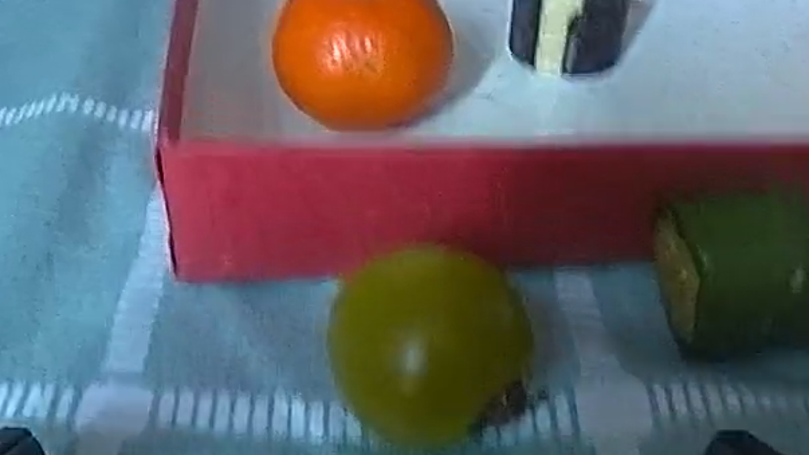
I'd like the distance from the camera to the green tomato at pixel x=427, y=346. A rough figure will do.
Around 15 centimeters.

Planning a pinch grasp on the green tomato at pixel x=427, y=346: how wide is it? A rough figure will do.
Around 3 centimeters.

